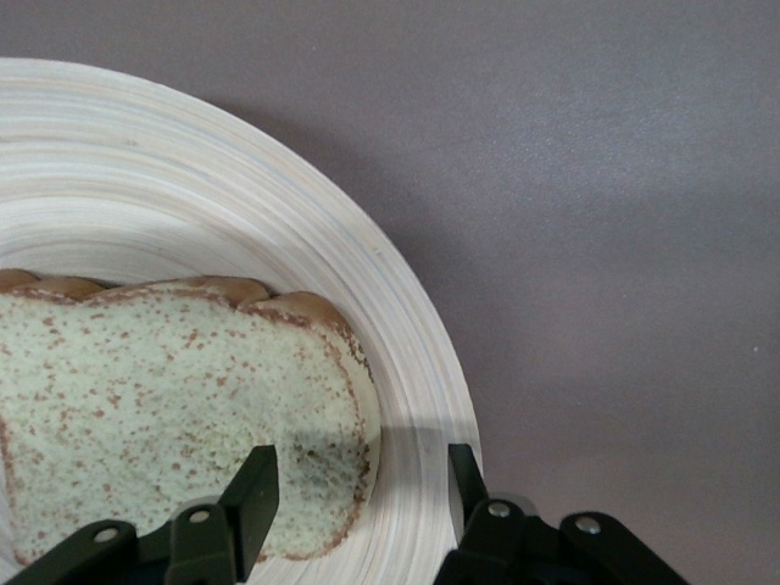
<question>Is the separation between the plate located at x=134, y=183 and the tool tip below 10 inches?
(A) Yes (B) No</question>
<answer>(A)</answer>
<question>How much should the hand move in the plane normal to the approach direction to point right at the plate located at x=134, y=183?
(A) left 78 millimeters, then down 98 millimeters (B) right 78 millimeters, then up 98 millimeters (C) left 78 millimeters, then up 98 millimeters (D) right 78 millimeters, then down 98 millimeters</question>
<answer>(C)</answer>
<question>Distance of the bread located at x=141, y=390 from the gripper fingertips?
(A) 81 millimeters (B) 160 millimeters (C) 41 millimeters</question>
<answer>(A)</answer>
